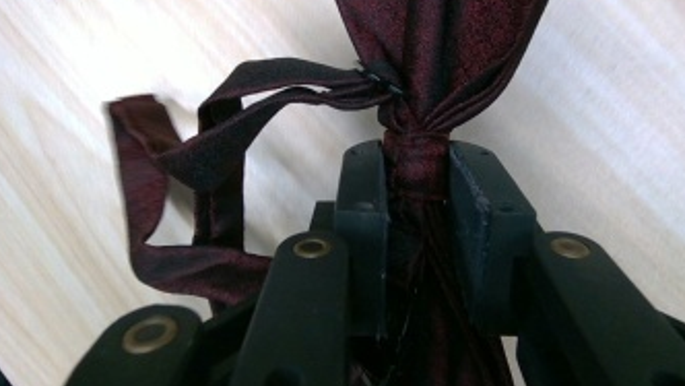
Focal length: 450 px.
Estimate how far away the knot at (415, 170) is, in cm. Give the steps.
True size ≈ 1.4 cm
Edges: (414, 199), (417, 133)
Size in pixels = √((417 − 414)² + (199 − 133)²) = 66 px
Depth = focal length × true size ÷ size in pixels = 450 × 1.4 ÷ 66 = 9.5 cm
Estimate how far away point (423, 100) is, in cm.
9.4
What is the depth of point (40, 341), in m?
0.154
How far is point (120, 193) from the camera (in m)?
0.152
